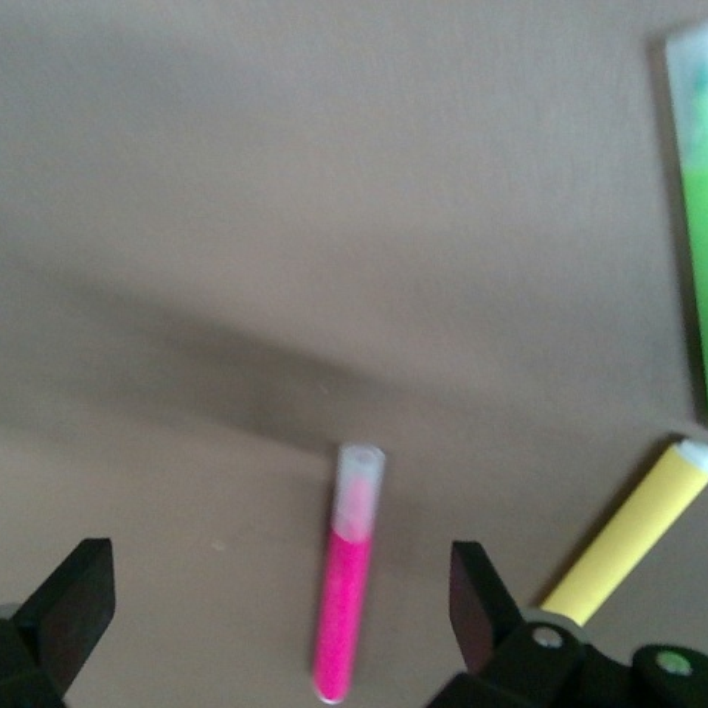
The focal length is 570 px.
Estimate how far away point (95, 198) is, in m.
0.183
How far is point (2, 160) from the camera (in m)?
0.180
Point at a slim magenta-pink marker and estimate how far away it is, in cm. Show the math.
Position in the image: (347, 592)
Edges: (323, 571), (365, 577)
Size in the image = sqrt((365 - 323)**2 + (577 - 571)**2) = 42 px
True size ~ 1.7 cm
Distance = focal length * true size / size in the image = 570 * 1.7 / 42 = 23.1 cm
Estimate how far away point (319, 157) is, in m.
0.173
